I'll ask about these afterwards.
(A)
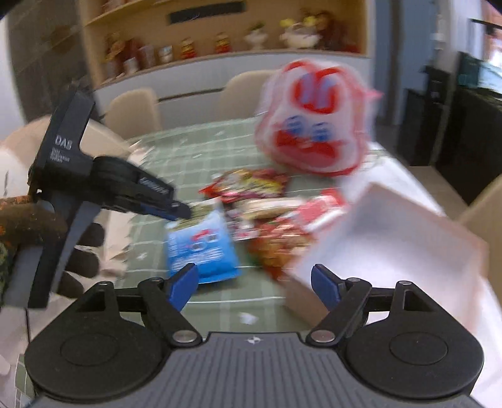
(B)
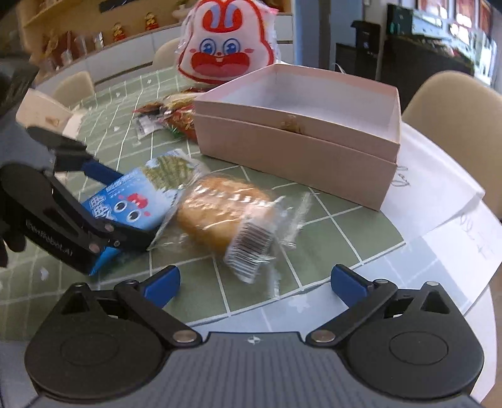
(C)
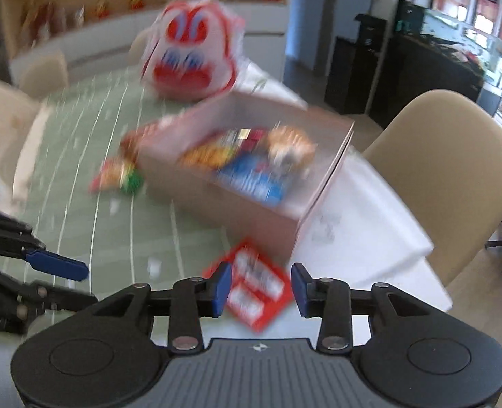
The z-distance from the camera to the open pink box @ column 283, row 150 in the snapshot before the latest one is 21 cm.
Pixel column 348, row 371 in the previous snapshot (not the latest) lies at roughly 4 cm from the camera.
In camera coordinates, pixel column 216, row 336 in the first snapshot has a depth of 6 cm.
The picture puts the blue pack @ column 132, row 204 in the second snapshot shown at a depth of 19 cm.
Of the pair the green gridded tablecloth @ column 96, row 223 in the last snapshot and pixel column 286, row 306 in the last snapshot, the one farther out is the green gridded tablecloth @ column 96, row 223 in the last snapshot.
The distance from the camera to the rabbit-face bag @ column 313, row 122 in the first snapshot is 36 cm.
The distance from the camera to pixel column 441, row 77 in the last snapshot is 127 cm.
